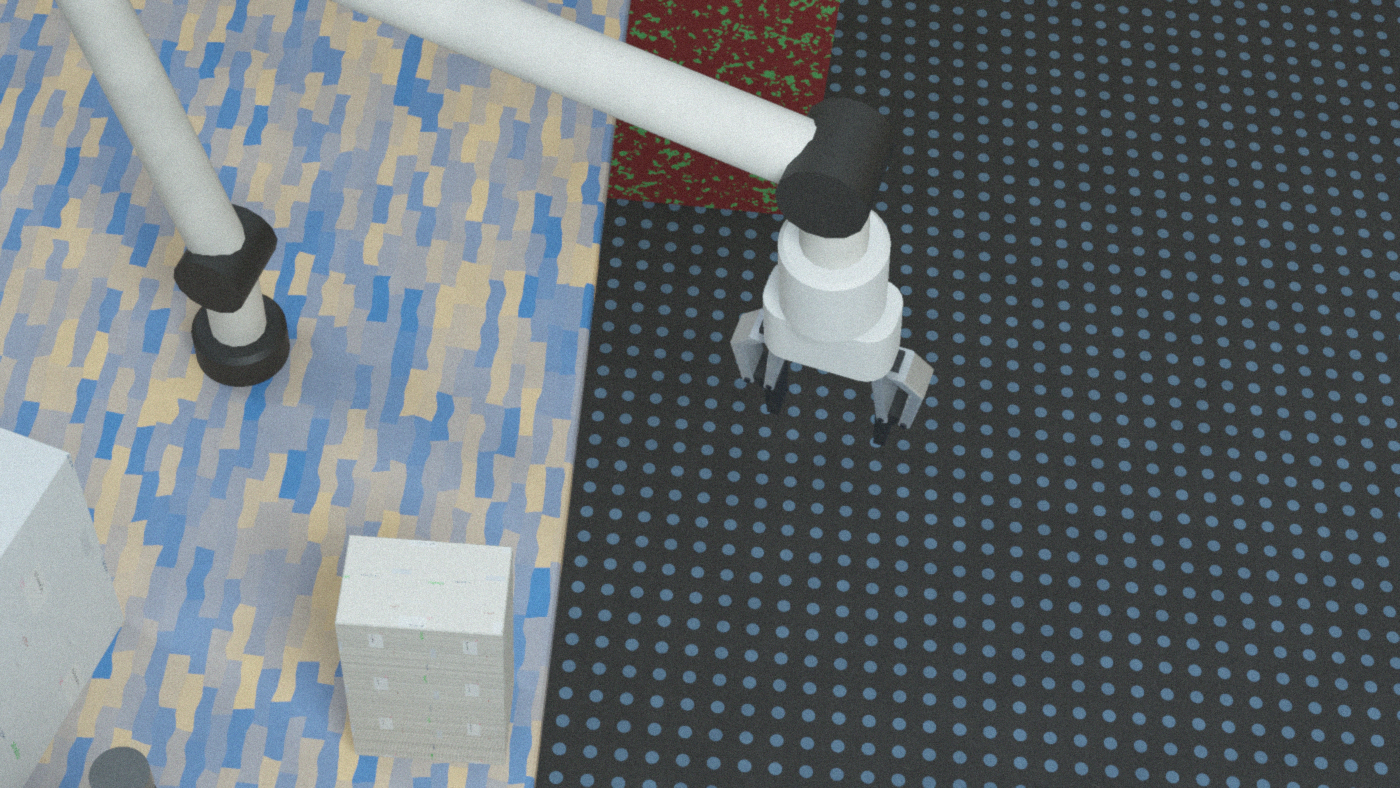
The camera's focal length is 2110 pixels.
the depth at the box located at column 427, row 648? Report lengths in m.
1.27 metres
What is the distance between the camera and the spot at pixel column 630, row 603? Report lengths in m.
2.22 metres
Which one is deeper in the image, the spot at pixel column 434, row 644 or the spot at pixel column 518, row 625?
the spot at pixel column 518, row 625
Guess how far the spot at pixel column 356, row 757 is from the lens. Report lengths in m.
1.40 metres
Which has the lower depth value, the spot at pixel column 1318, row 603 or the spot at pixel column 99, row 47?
the spot at pixel column 99, row 47
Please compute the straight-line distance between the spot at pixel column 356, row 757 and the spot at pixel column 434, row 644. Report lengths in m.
0.18 metres
